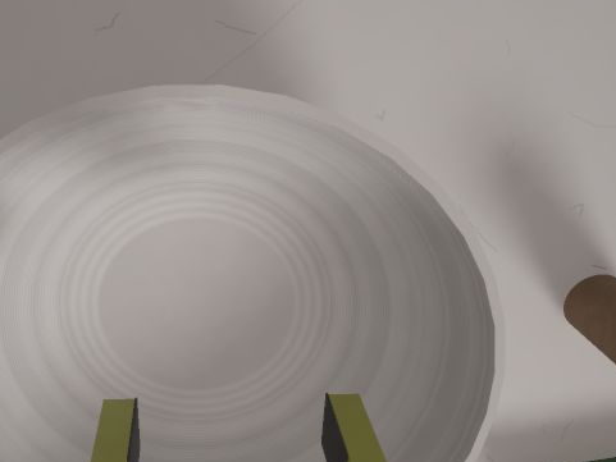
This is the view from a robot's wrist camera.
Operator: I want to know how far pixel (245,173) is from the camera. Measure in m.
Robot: approx. 0.198 m
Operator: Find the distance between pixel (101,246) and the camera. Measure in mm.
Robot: approx. 205 mm
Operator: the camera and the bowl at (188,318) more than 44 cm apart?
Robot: nope
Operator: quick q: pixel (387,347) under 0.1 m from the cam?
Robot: nope
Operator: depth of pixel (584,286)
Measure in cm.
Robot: approx. 24.6 cm
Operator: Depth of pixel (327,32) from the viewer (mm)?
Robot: approx. 197 mm
